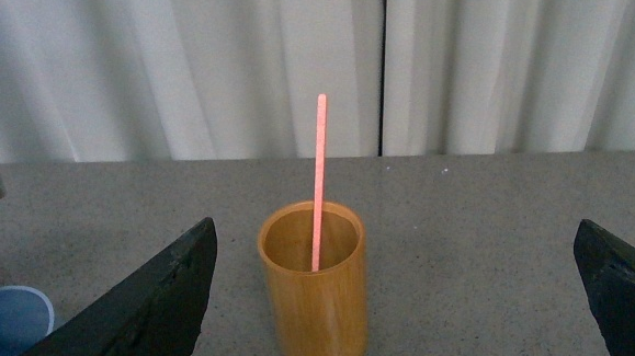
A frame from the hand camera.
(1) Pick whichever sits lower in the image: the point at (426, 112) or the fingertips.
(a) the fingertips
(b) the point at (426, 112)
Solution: a
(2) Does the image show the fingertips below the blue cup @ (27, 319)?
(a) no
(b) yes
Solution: a
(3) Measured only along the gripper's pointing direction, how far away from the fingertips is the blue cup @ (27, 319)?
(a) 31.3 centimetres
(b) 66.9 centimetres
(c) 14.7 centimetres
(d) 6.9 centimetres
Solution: c
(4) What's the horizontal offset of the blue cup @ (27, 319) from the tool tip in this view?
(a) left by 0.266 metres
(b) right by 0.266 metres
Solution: a
